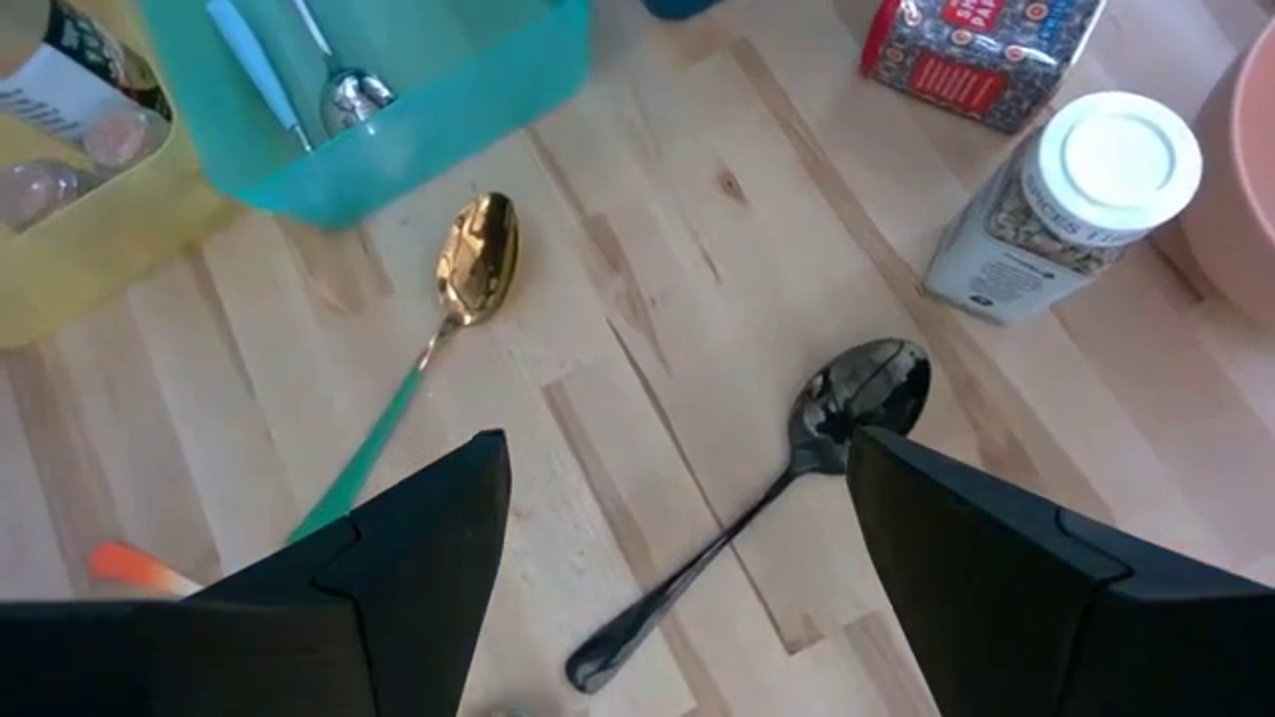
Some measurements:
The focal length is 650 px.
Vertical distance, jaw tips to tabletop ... 7 in
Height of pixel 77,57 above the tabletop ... 3 in
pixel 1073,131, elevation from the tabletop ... 4 in
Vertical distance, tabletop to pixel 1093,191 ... 4 in
